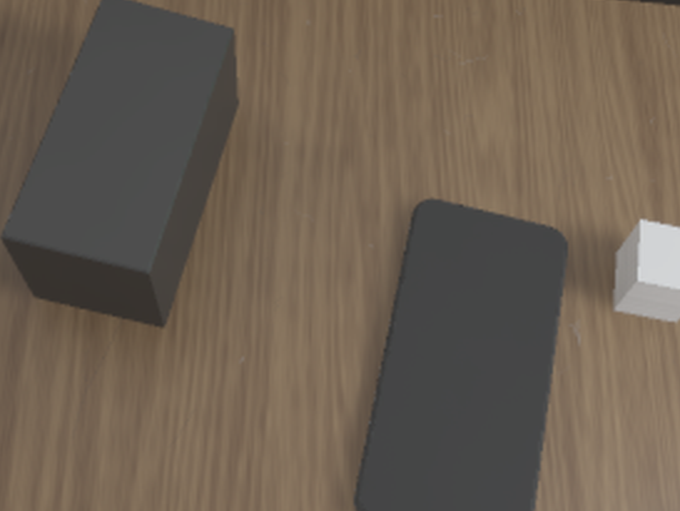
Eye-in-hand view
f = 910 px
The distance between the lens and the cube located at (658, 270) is 37.0 centimeters.
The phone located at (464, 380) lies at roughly 36.4 centimeters from the camera.
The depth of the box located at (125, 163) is 35.1 centimeters.
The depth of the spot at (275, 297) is 38.5 centimeters.
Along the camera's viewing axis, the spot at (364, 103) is 43.4 centimeters out.
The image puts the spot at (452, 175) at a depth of 41.9 centimeters.
